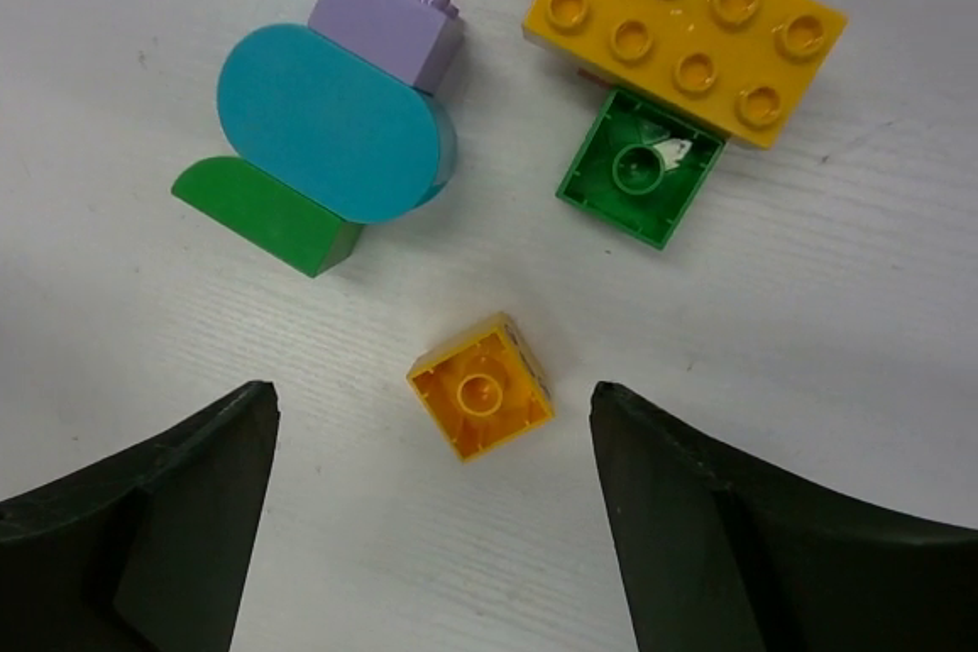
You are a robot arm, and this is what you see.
How far does the hand have to reach forward to get level with the small orange lego at (479, 383) in m? Answer in JSON. -> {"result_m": 0.030}
The small orange lego at (479, 383) left of the gripper? Answer in JSON. -> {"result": false}
The green lego at (242, 197) closer than 0.03 metres to the fingertips? Answer in JSON. -> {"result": false}
Along the approach direction, how far must the gripper still advance to reach the rounded teal lego at (362, 144) in m? Answer in JSON. -> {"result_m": 0.061}
If you want to line up with the rounded teal lego at (362, 144), is it a left or a right move? Answer in JSON. -> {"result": "left"}
